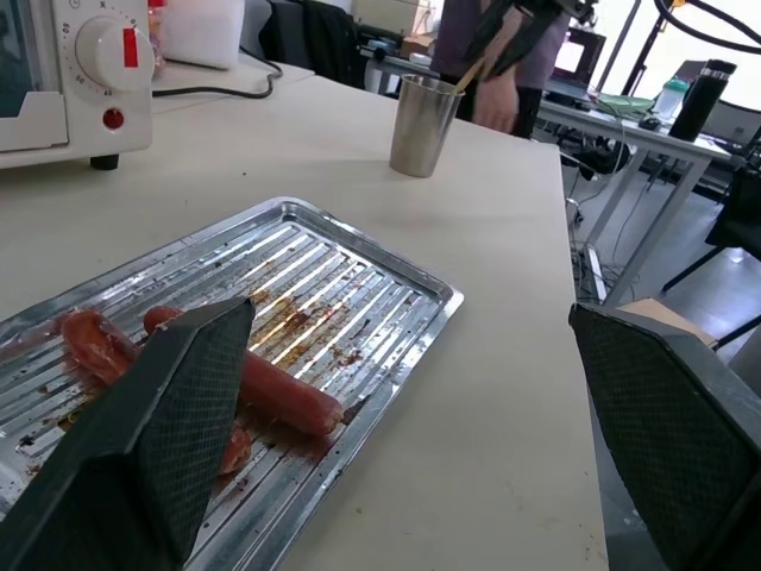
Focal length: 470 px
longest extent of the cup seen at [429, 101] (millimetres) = 99
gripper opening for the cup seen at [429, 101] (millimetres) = 51
